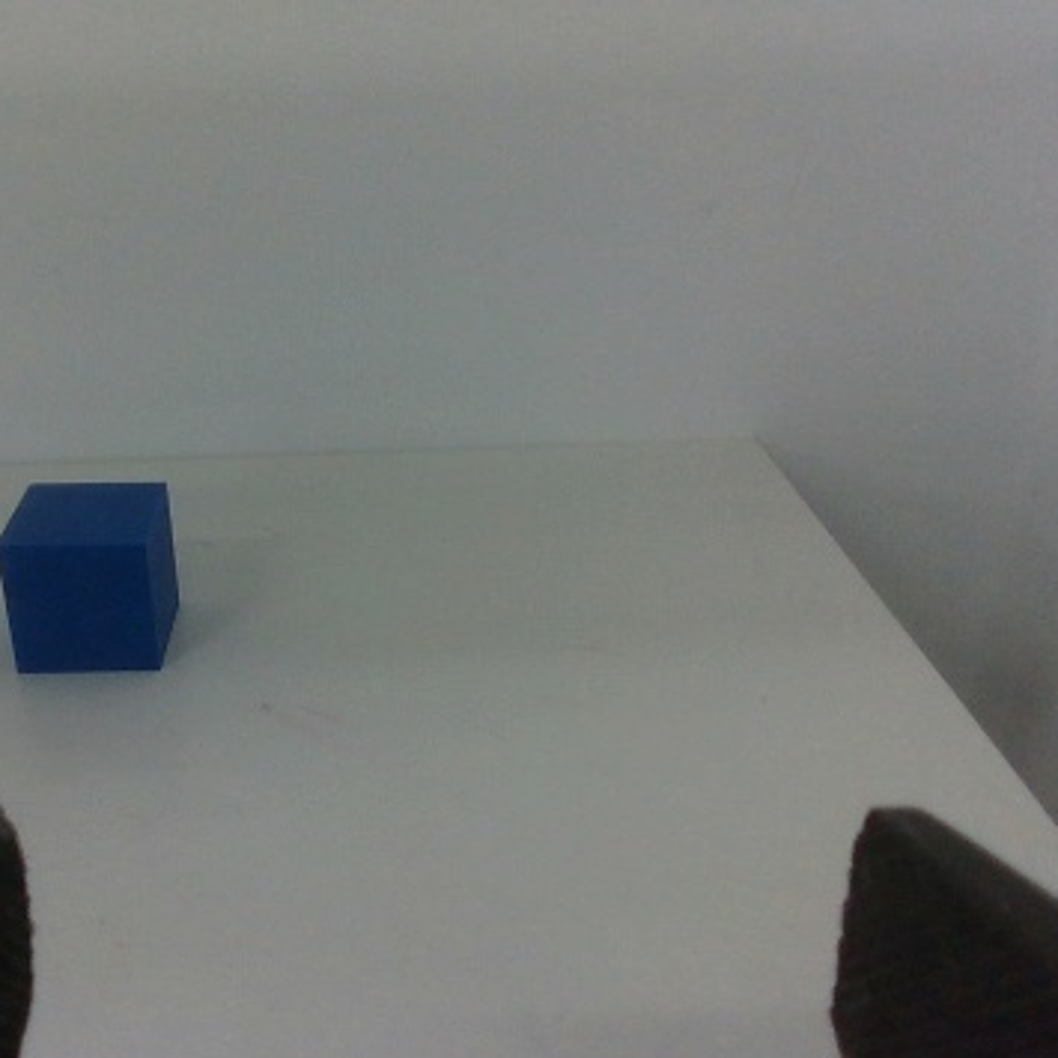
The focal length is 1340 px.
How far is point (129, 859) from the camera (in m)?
0.380
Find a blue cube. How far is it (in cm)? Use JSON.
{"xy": [87, 561], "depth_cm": 45.6}
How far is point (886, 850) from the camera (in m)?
0.109
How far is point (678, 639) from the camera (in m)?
0.483
